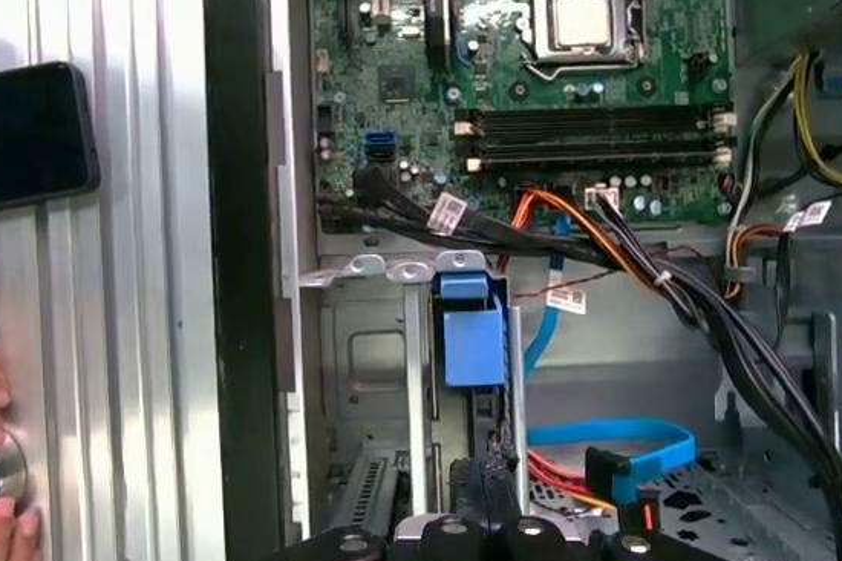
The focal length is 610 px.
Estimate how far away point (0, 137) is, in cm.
35.7
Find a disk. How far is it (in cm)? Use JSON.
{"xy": [470, 334], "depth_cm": 21.5}
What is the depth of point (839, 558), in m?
0.234
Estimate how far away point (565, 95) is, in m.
0.353
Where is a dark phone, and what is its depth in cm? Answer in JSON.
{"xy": [20, 138], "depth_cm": 35.6}
